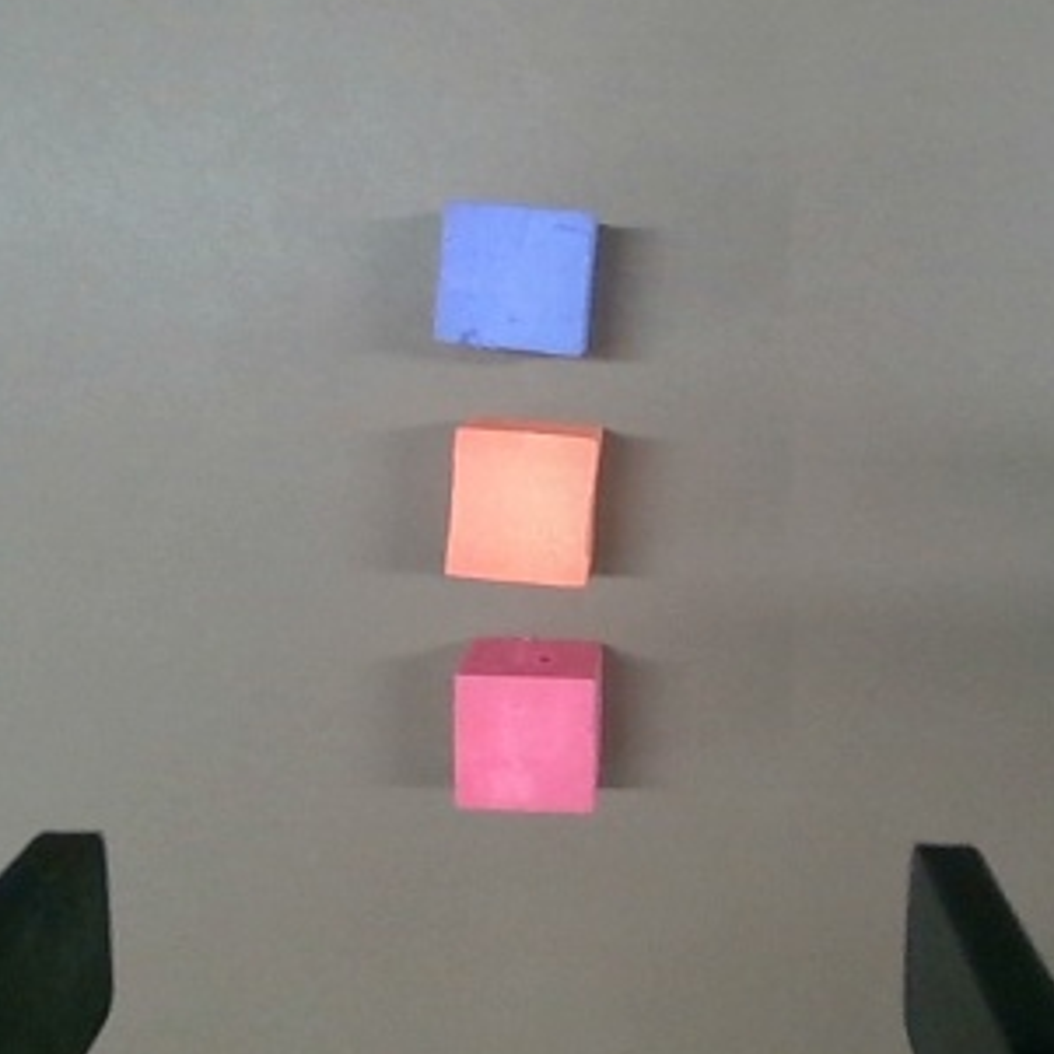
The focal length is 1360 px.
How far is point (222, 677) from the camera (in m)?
0.639
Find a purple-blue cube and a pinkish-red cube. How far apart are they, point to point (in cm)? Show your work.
Purple-blue cube: pixel (519, 260), depth ≈ 55.9 cm
Pinkish-red cube: pixel (527, 691), depth ≈ 57.5 cm
Offset across the image ≈ 18.0 cm
Depth offset = 57.5 - 55.9 = 1.6 cm
Straight-line distance = √(offset across the image² + depth offset²) = √(18.0² + 1.6²) = 18.1 cm
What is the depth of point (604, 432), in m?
0.586
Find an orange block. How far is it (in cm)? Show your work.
Location: (527, 477)
Edge pixels: (517, 579), (531, 425)
Size in pixels = √((531 - 517)² + (579 - 425)²) = 155 px
Real size ≈ 6.5 cm
Distance from the camera = focal length × real size / size in pixels = 1360 × 6.5 / 155 = 57.0 cm
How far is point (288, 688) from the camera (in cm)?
63.9
